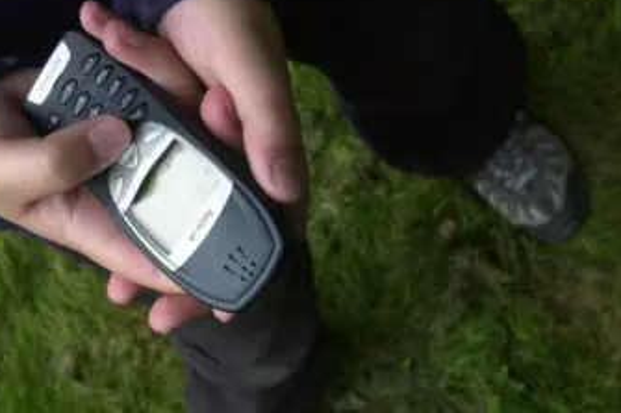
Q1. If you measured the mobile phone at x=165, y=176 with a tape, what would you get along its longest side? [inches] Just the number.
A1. 5.3

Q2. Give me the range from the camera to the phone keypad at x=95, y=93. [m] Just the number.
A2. 0.771

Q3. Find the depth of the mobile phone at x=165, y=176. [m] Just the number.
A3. 0.753

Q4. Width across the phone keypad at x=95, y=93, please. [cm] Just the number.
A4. 3.7

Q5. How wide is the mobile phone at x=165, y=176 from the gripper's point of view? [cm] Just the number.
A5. 5.5

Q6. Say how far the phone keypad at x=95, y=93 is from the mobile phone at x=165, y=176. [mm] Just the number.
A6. 51

